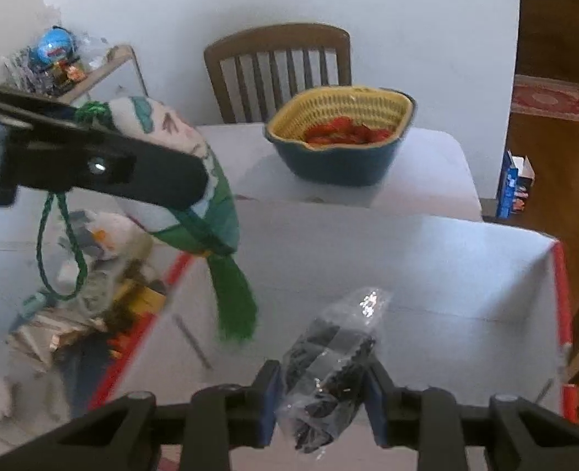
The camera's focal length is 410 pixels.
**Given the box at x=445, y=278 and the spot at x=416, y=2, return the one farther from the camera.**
spot at x=416, y=2

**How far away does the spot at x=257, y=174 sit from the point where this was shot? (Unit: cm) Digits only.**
56.3

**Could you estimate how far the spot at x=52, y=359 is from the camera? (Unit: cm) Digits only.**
33.9

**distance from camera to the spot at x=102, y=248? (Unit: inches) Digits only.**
18.3

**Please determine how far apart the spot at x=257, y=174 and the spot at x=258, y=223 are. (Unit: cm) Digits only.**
23.3

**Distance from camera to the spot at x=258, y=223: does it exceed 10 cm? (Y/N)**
Y

